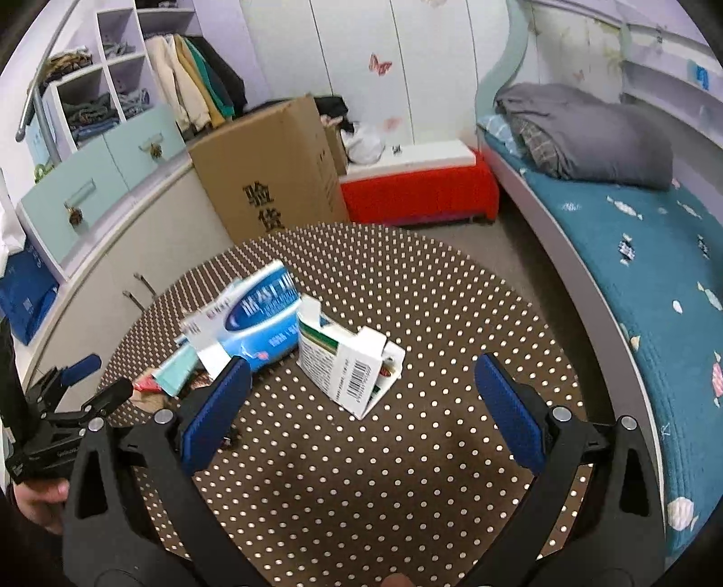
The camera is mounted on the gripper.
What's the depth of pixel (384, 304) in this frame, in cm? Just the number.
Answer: 25
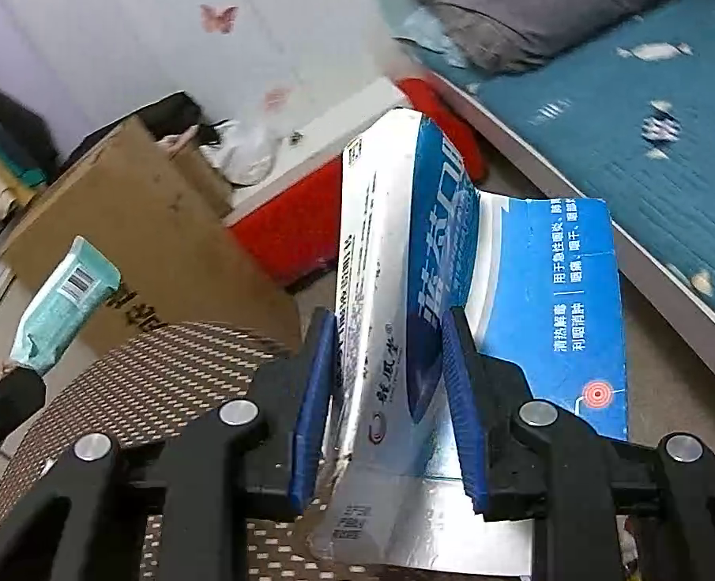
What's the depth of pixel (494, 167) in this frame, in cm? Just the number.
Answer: 154
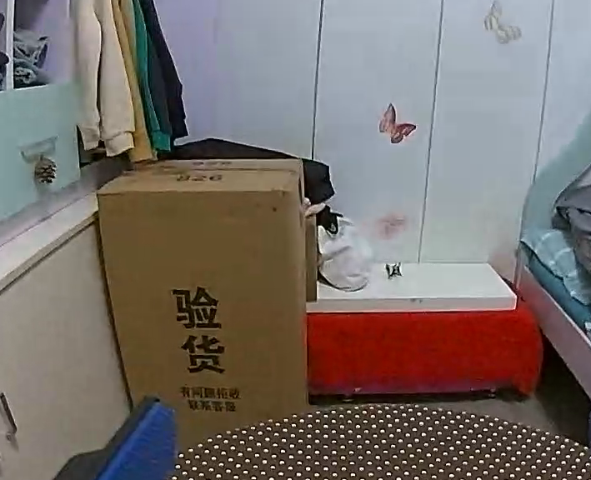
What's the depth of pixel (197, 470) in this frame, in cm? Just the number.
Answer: 46
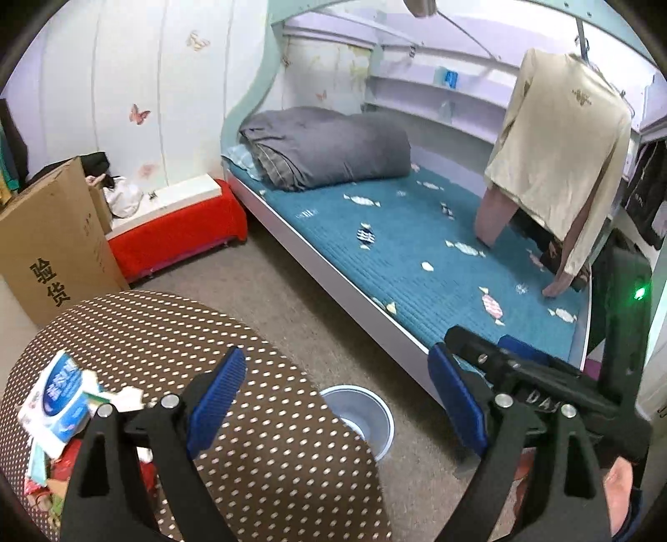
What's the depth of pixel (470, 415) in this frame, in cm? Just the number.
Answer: 7
